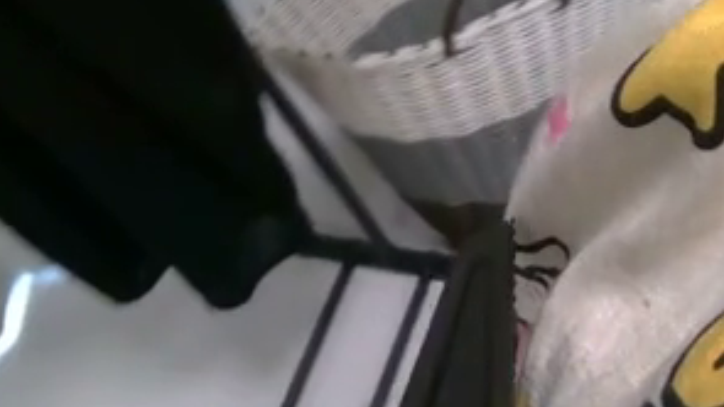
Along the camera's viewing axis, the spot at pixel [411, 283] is 128.7 cm out.
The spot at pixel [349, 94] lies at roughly 95.0 cm from the camera.
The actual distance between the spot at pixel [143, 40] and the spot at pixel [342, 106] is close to 28.9 cm.
